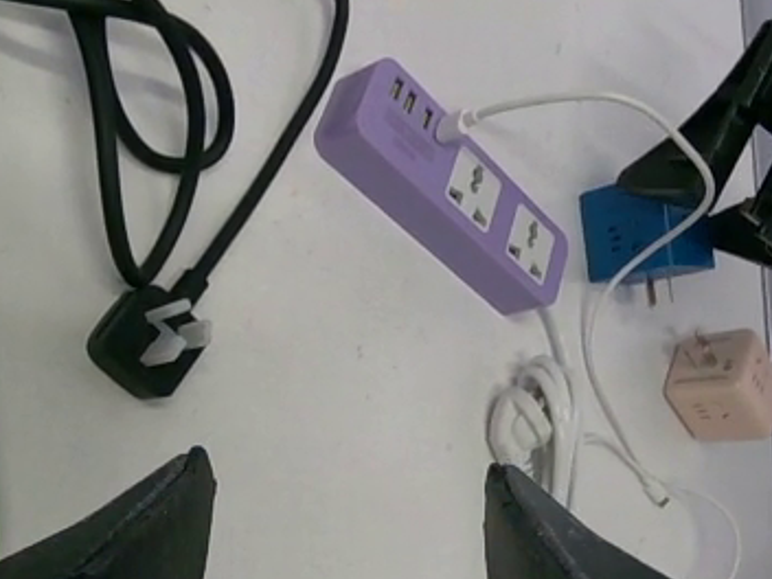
Operator: If the arm is centered on the bright blue boxy plug located at (x=626, y=222) and needs to be centered on the purple power strip located at (x=444, y=194), does it move right or left in the camera view?
1: left 2: right
Robot: 1
Operator: With the camera looking straight north, which compass direction, west or east, leads from the bright blue boxy plug located at (x=626, y=222) toward the purple power strip located at (x=444, y=194)?
1: west 2: east
Robot: 1
